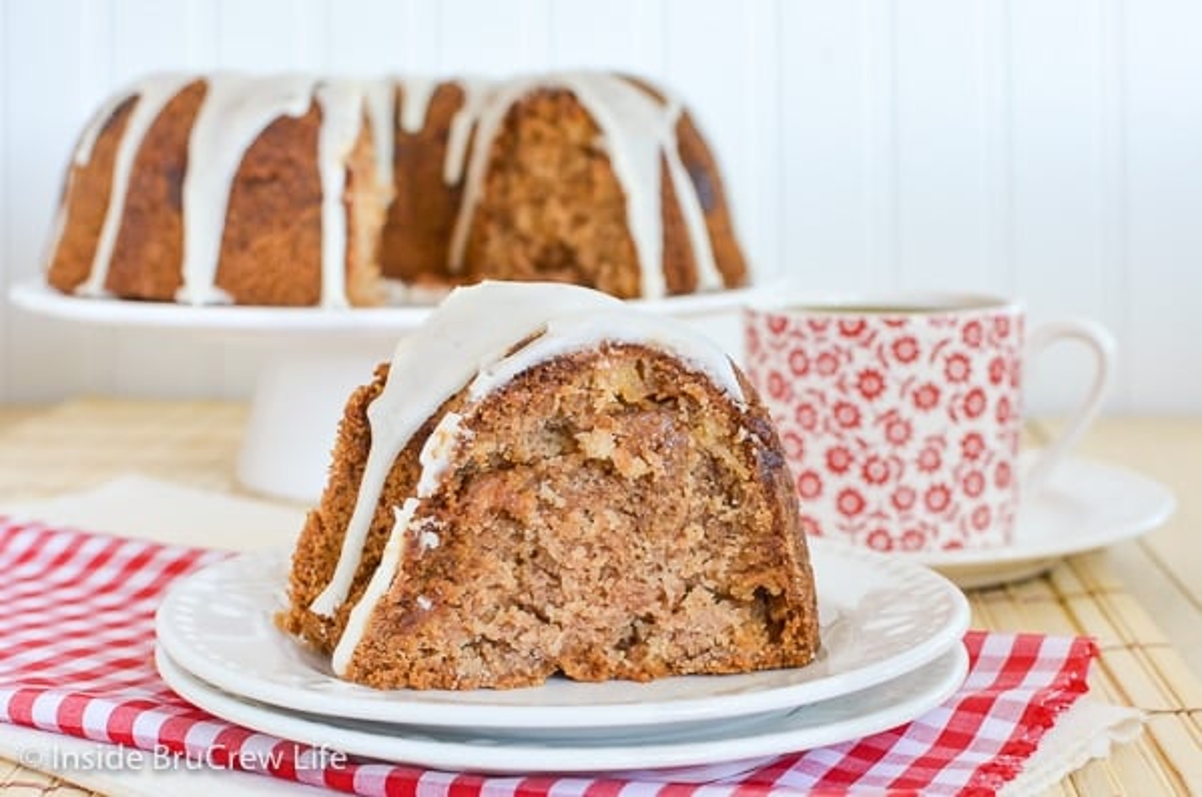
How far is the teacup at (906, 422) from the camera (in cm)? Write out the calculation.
Opposite edges: (744, 358), (1115, 358)
Real span ≈ 10.8 cm
Apparent span = 1115 - 744 = 371 px
Focal length ≈ 2770 px
Distance from the camera = focal length * real span / apparent span = 2770 * 10.8 / 371 = 80.6 cm
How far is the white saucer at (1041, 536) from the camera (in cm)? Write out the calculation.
Opposite edges: (923, 562), (1153, 480)
Real span ≈ 7.4 cm
Apparent span = sqrt((1153 - 923)^2 + (562 - 480)^2) = 244 px
Distance from the camera = focal length * real span / apparent span = 2770 * 7.4 / 244 = 84.0 cm
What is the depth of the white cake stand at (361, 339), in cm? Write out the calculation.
Opposite edges: (9, 287), (770, 291)
Real span ≈ 27.6 cm
Apparent span = sqrt((770 - 9)^2 + (291 - 287)^2) = 761 px
Distance from the camera = focal length * real span / apparent span = 2770 * 27.6 / 761 = 100.5 cm
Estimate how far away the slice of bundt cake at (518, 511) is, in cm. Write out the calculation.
Opposite edges: (279, 616), (818, 612)
Real span ≈ 12.4 cm
Apparent span = sqrt((818 - 279)^2 + (616 - 612)^2) = 539 px
Distance from the camera = focal length * real span / apparent span = 2770 * 12.4 / 539 = 63.7 cm
